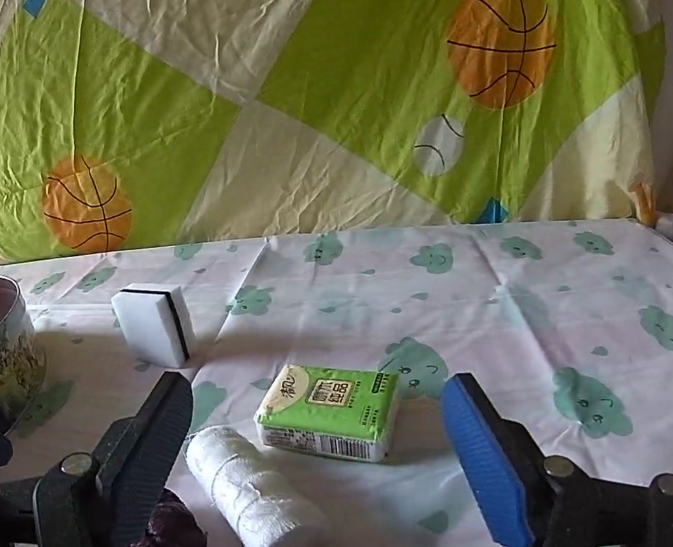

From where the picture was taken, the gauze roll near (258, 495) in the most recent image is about 154 millimetres away.
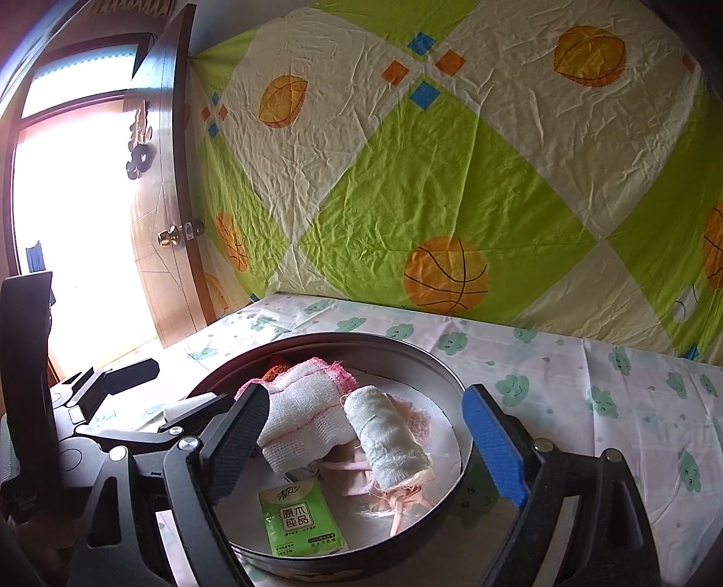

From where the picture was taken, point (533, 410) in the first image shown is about 215 millimetres away.
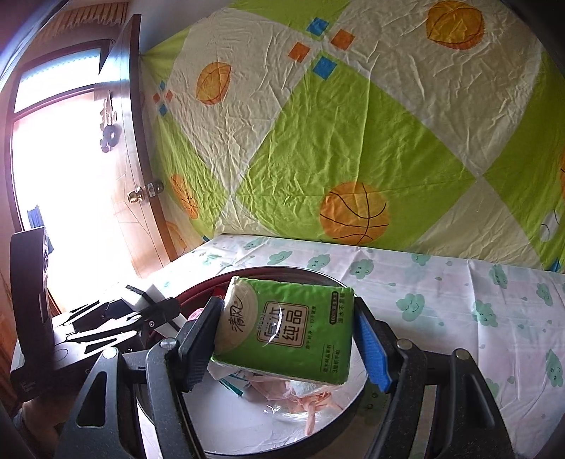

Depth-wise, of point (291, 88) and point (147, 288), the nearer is point (147, 288).
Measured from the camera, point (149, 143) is 675 millimetres away.
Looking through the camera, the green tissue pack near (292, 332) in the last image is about 92 millimetres away.
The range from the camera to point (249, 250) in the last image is 548 millimetres.
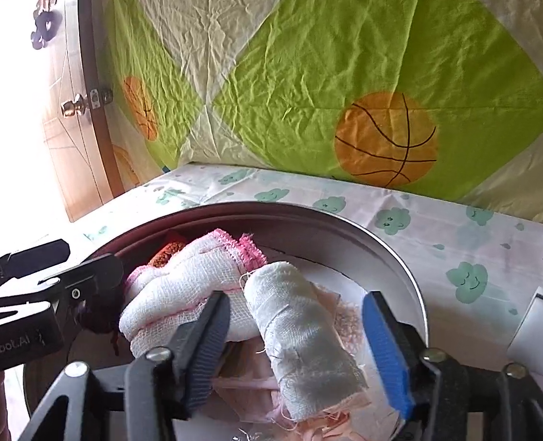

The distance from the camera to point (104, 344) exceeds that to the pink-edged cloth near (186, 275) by 29 millimetres.
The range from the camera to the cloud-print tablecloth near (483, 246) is 268 millimetres.
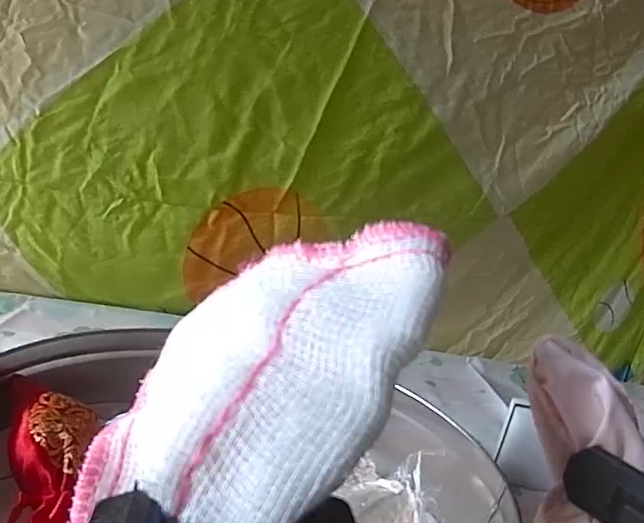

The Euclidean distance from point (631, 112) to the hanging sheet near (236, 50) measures 457 millimetres.
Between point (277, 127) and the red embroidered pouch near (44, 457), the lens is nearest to the red embroidered pouch near (44, 457).
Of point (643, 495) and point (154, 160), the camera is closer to point (643, 495).
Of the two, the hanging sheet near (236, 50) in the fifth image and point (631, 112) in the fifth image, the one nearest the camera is the hanging sheet near (236, 50) in the fifth image.
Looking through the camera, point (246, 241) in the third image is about 601 millimetres away.
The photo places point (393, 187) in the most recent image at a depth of 490 millimetres.
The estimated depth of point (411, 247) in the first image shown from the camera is 445 millimetres.
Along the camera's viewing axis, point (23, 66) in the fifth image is 403 millimetres out.
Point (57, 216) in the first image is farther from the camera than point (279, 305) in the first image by 131 millimetres.
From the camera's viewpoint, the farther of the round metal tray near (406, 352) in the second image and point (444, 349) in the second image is point (444, 349) in the second image.
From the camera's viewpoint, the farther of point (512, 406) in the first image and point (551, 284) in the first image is point (551, 284) in the first image.
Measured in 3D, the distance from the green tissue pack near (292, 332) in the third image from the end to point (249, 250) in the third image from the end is 466 millimetres.
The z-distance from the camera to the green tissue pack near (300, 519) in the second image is 148 millimetres.
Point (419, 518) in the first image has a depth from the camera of 166 millimetres.
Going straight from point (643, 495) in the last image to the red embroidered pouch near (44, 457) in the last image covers 227 millimetres.
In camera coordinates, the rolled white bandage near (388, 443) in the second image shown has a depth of 166 millimetres.
